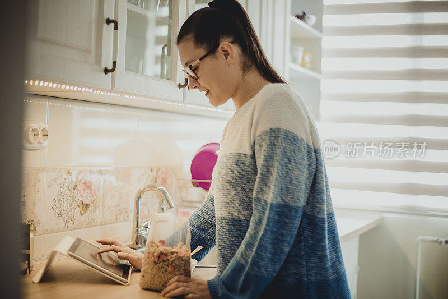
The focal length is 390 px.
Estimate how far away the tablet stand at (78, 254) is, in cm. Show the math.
Endpoints: (35, 275), (130, 277)
True size ≈ 23.4 cm
Apparent size = √((130 − 35)² + (277 − 275)²) = 95 px
Depth = focal length × true size ÷ apparent size = 390 × 23.4 ÷ 95 = 96.1 cm
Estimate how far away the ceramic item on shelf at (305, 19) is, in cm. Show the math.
Endpoints: (296, 13), (314, 24)
True size ≈ 14.0 cm
Apparent size = √((314 − 296)² + (24 − 13)²) = 21 px
Depth = focal length × true size ÷ apparent size = 390 × 14.0 ÷ 21 = 260.0 cm
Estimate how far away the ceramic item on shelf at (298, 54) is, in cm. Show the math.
Endpoints: (297, 45), (297, 64)
True size ≈ 12.4 cm
Apparent size = 64 − 45 = 19 px
Depth = focal length × true size ÷ apparent size = 390 × 12.4 ÷ 19 = 254.5 cm
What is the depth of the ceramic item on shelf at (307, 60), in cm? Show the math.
Endpoints: (307, 52), (307, 68)
True size ≈ 10.8 cm
Apparent size = 68 − 52 = 16 px
Depth = focal length × true size ÷ apparent size = 390 × 10.8 ÷ 16 = 263.2 cm
